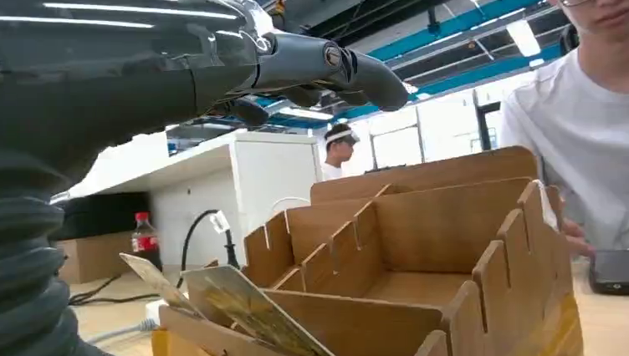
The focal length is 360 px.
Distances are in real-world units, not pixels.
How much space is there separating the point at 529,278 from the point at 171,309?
0.665ft

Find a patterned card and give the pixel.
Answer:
[260,316]

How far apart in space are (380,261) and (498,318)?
0.118 metres

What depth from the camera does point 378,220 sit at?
25.0 cm

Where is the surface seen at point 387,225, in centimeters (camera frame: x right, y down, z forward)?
(5.0, 3.3, 24.6)

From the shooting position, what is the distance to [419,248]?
232 millimetres

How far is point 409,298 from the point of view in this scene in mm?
211

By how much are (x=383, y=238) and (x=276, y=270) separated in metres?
0.107

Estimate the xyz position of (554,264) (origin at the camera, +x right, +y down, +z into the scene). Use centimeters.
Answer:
(11.7, 4.2, 17.3)

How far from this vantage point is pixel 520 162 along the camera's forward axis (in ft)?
0.689

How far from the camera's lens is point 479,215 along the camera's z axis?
0.206 m

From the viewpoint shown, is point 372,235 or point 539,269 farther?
point 372,235

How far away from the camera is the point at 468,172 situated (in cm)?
23.1

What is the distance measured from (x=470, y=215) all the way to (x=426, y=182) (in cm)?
4.9

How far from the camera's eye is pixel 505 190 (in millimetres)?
196

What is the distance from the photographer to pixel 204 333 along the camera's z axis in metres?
0.186

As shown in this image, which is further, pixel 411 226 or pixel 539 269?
pixel 411 226
